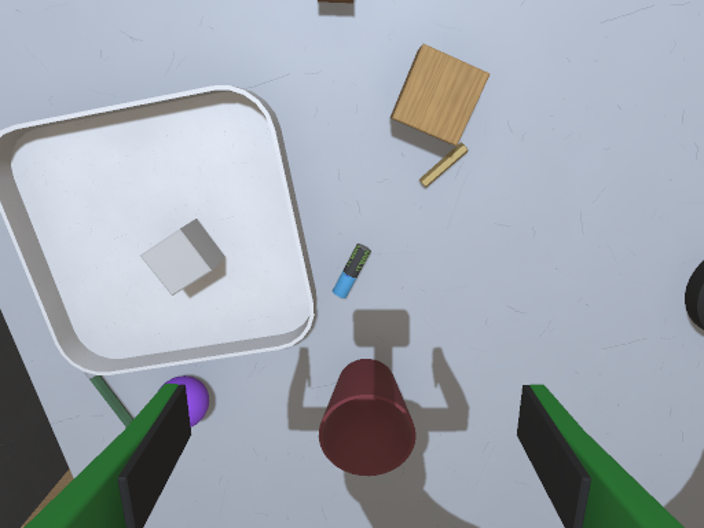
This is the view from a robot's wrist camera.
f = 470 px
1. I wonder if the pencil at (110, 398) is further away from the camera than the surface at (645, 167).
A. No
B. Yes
B
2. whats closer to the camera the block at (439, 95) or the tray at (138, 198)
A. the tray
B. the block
B
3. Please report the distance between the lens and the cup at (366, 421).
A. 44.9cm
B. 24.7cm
A
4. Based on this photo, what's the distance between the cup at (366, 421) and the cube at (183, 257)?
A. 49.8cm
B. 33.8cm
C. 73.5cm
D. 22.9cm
D
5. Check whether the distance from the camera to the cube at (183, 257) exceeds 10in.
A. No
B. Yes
B
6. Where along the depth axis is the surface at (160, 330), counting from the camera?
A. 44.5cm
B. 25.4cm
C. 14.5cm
A
